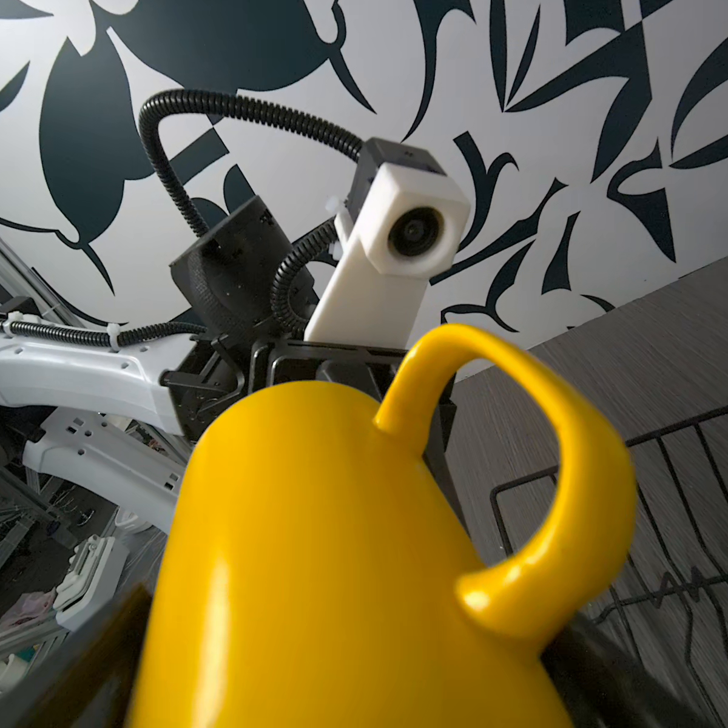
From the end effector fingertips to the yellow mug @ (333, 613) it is 34 millimetres.
